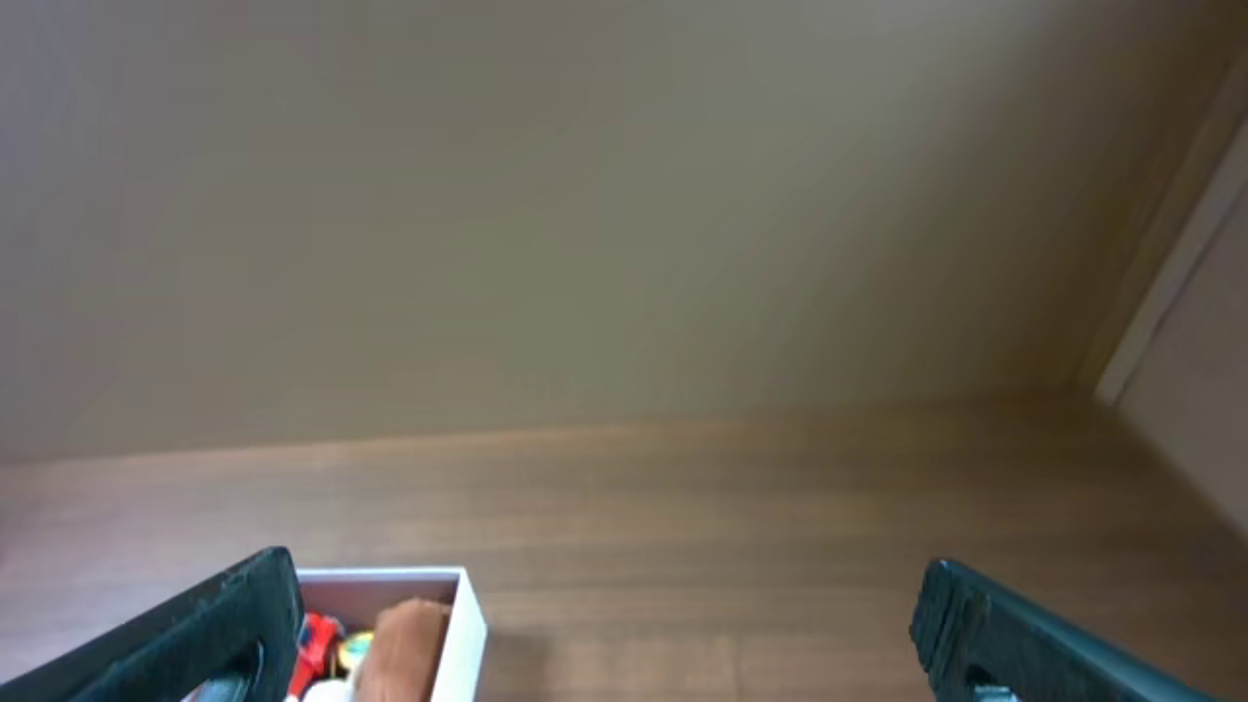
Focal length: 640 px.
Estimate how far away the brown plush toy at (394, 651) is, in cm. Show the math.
Real size ≈ 5.1 cm
Edge pixels: (369, 645), (438, 662)
Size in the image = √((438 - 369)² + (662 - 645)²) = 71 px
Depth = focal length × real size / size in the image = 640 × 5.1 / 71 = 46.0 cm
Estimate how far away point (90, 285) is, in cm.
64.5
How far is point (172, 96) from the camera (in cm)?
53.6
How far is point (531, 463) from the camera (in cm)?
72.9
